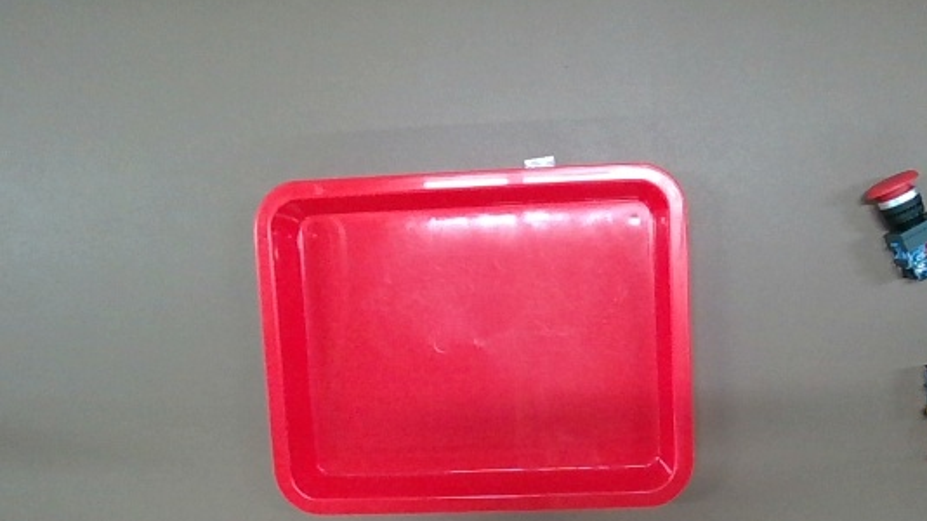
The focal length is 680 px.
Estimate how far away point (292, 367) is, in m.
0.53
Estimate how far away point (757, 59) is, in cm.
51.4
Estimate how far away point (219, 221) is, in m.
0.55
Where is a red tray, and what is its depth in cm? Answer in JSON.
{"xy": [476, 332], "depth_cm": 54.2}
